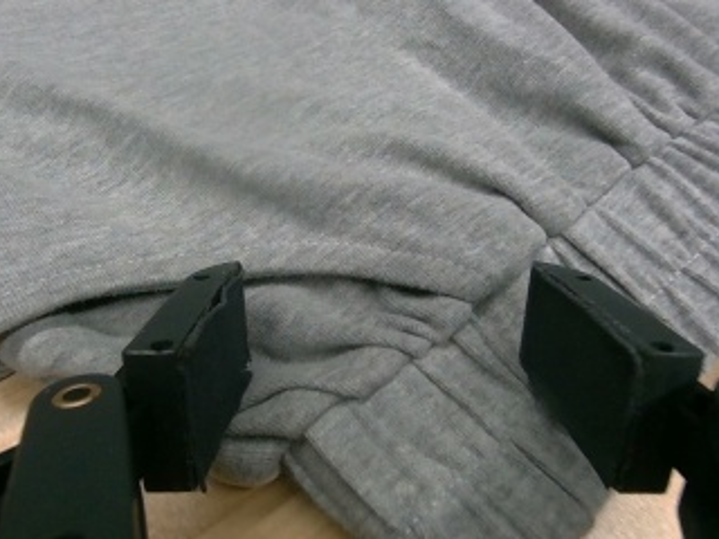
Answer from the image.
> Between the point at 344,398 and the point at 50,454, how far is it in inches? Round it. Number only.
2
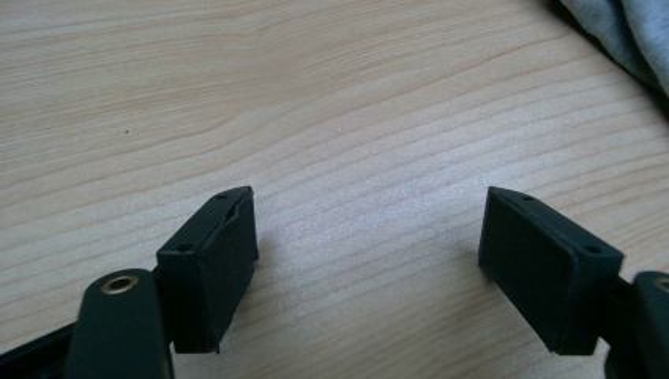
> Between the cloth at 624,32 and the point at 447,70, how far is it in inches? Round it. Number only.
3
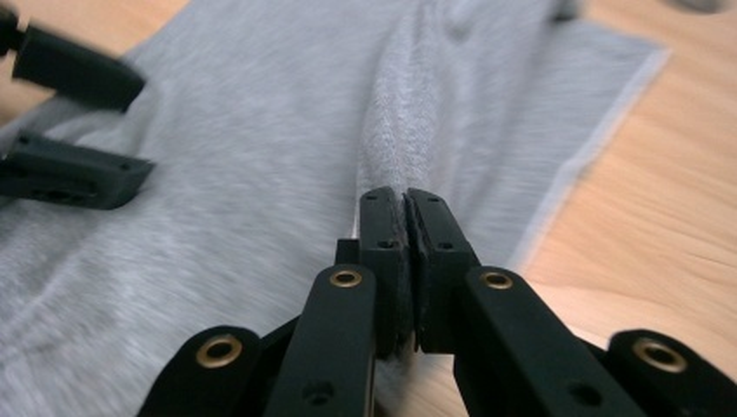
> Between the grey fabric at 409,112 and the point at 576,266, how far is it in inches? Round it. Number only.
4
